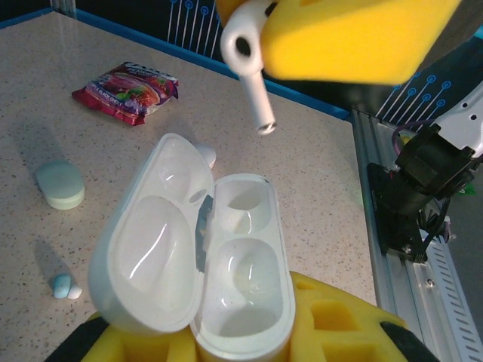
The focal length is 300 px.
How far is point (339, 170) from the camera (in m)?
0.520
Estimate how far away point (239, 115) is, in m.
0.555
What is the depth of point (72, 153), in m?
0.380
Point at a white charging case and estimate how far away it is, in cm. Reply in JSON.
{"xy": [190, 250], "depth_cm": 6.6}
